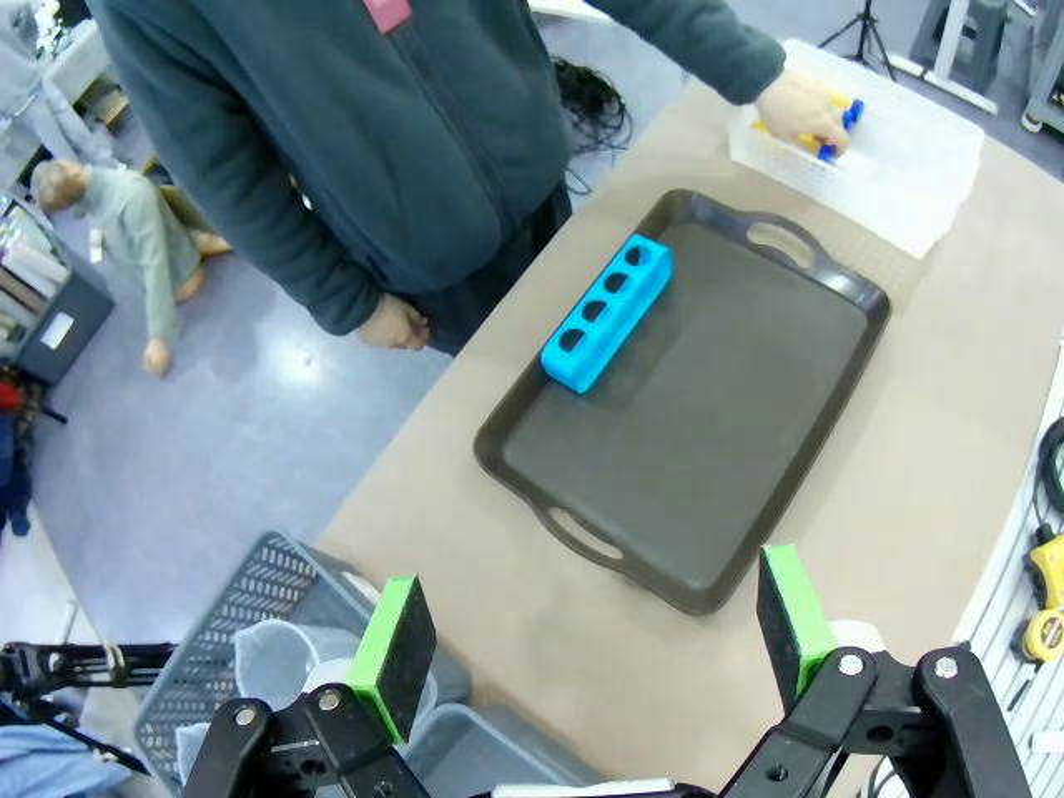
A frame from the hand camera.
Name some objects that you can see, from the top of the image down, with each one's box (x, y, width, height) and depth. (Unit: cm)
- translucent plastic container: [728, 40, 256, 218]; 63.2 cm
- black cable bundle: [554, 57, 79, 99]; 190.5 cm
- child mannequin: [32, 160, 199, 216]; 177.6 cm
- dark brown serving tray: [474, 191, 415, 422]; 56.5 cm
- blue block with holes: [540, 234, 133, 160]; 59.5 cm
- gray plastic bin: [13, 241, 102, 145]; 213.0 cm
- black cable bundle: [1032, 419, 32, 103]; 57.7 cm
- gray plastic basket: [135, 532, 337, 263]; 54.4 cm
- translucent plastic container: [234, 618, 127, 94]; 51.8 cm
- gray plastic basket: [404, 705, 201, 93]; 50.7 cm

